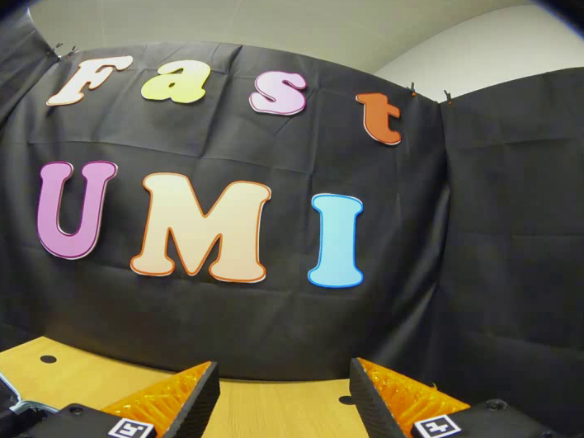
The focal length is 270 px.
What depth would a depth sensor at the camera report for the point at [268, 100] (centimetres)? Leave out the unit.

79.7

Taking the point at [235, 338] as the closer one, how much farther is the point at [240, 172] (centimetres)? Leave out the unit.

10.3

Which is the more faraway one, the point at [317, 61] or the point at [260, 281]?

point at [317, 61]

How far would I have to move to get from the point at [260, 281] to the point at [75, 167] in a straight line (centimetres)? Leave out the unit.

66.6

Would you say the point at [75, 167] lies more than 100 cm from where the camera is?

No

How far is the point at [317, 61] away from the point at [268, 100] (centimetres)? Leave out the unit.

35.8

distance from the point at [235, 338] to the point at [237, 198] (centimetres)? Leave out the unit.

43.0

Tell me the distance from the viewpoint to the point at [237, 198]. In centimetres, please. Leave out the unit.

70.4

